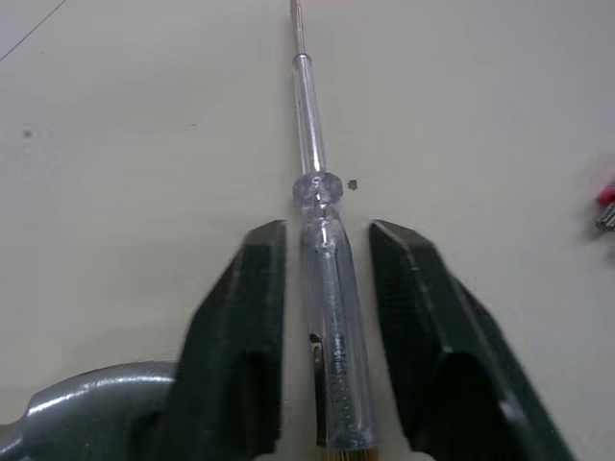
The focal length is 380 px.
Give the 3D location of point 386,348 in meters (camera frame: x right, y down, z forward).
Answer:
(0.017, 0.026, 0.083)

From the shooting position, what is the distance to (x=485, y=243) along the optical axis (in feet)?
0.335

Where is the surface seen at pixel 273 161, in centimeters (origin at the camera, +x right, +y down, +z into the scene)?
(-1.1, -2.1, 11.8)

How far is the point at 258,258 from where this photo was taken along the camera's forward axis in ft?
0.252

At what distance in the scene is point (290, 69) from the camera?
0.130 meters

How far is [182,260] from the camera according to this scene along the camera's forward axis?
10.9 cm

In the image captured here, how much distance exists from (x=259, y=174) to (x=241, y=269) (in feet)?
0.167

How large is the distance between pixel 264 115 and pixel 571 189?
3.73 inches

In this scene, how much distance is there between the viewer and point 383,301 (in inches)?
3.45

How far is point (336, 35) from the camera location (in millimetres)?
132

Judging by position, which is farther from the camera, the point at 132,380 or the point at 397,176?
the point at 397,176

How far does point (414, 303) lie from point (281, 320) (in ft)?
0.079

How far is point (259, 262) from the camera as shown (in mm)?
76

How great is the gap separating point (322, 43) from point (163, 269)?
93mm

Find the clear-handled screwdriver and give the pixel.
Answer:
(332,318)

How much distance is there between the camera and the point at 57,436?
7.3 cm

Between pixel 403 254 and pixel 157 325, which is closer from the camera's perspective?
pixel 403 254
